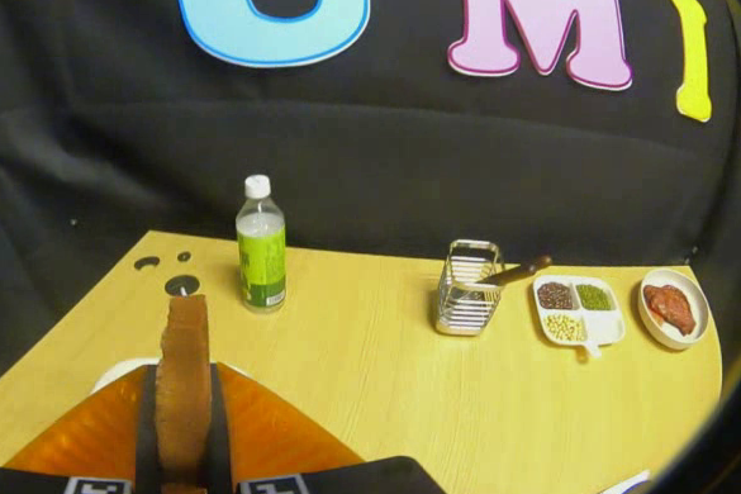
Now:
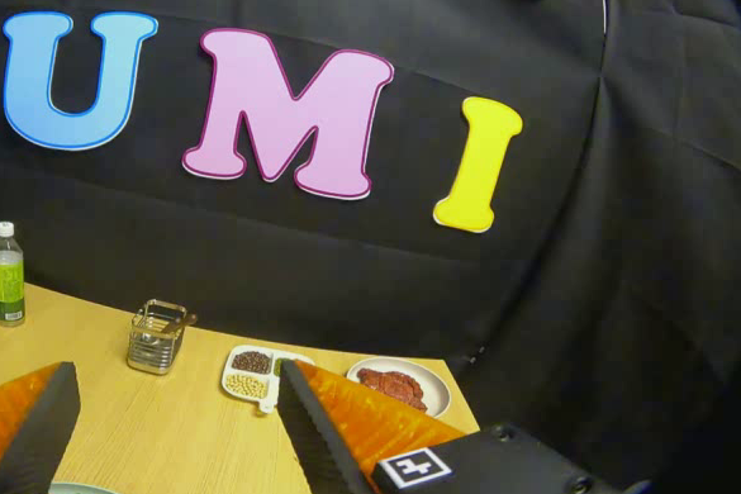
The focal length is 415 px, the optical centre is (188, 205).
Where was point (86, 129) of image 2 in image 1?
[317, 34]
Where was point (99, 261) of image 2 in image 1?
[357, 204]
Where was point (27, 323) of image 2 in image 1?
[288, 303]
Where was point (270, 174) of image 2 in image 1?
[544, 65]
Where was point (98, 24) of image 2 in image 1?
out of view
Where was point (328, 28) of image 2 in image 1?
out of view
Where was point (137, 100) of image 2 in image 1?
out of view
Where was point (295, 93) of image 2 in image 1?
out of view
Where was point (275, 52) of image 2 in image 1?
out of view
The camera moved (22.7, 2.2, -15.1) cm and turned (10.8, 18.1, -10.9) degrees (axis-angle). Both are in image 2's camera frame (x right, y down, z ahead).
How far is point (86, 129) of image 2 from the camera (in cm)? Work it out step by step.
Match in image 1: (317, 34)
Lens distortion: too large to triangulate
Depth ≈ 74.6 cm
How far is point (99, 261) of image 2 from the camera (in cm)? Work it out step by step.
Match in image 1: (357, 204)
Lens distortion: too large to triangulate
Depth ≈ 81.5 cm
